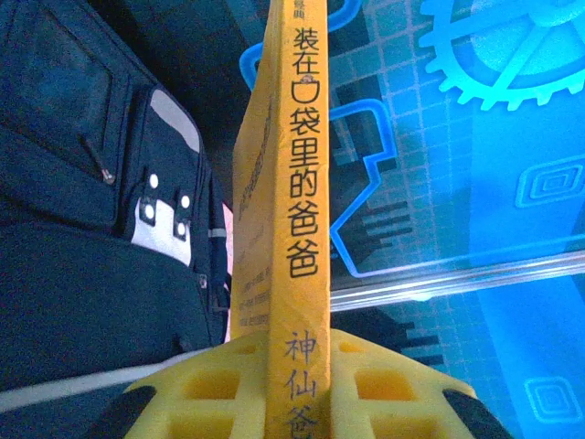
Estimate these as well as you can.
As for the spot at pixel (x=180, y=238) and the spot at pixel (x=276, y=198), the farther away is the spot at pixel (x=180, y=238).
In the depth comparison of the spot at pixel (x=241, y=95) and the spot at pixel (x=282, y=416), the closer one is the spot at pixel (x=282, y=416).
The straight-line distance between the spot at pixel (x=231, y=368) and the spot at pixel (x=138, y=273) is 26.1 centimetres.
